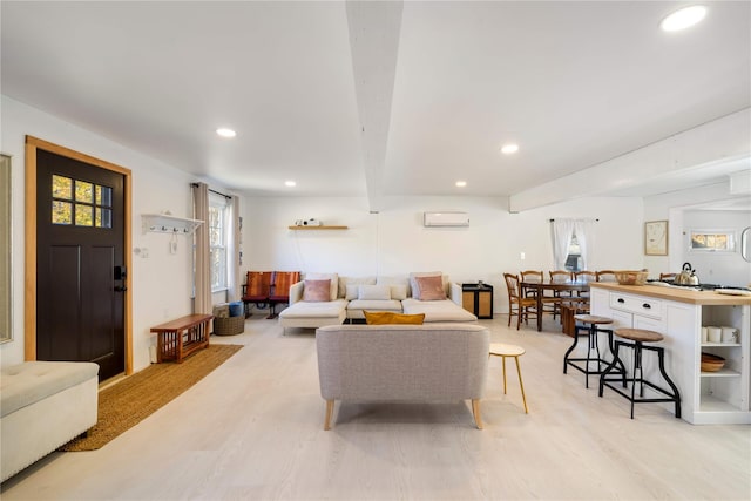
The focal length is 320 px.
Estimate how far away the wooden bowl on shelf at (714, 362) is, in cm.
242.0
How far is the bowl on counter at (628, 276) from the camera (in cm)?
323.9
